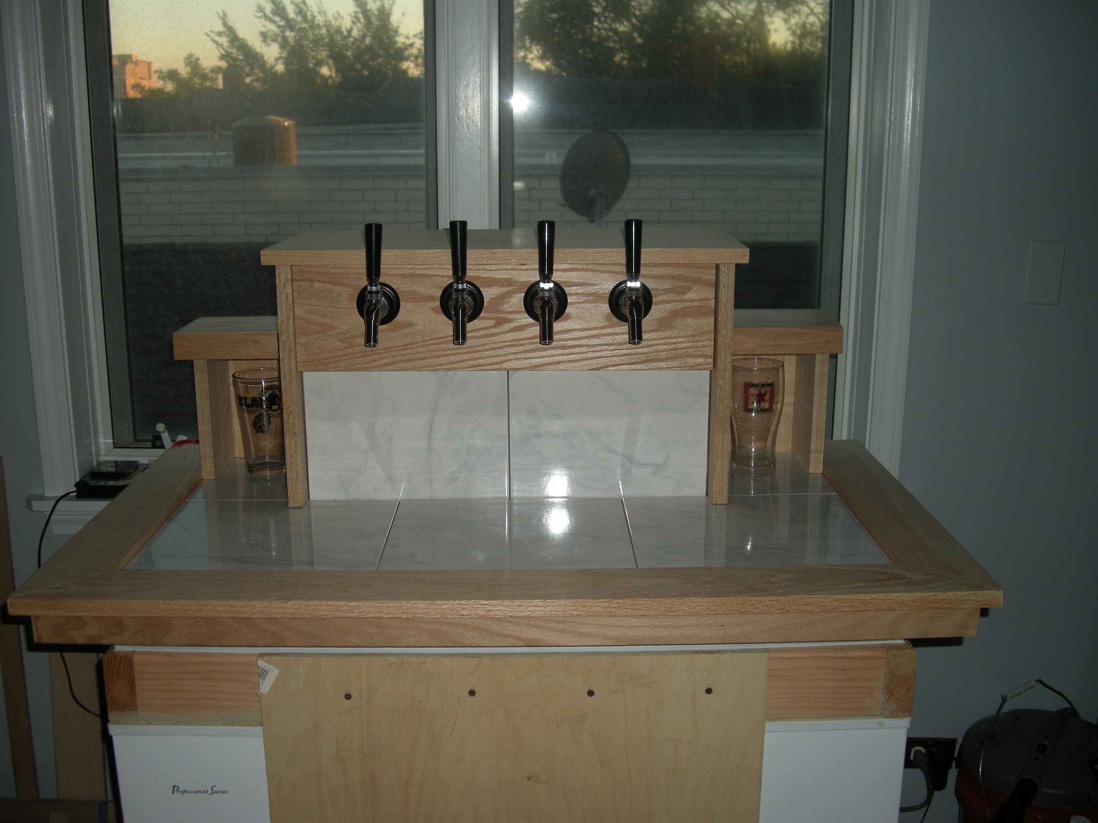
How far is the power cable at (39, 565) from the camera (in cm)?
186.3
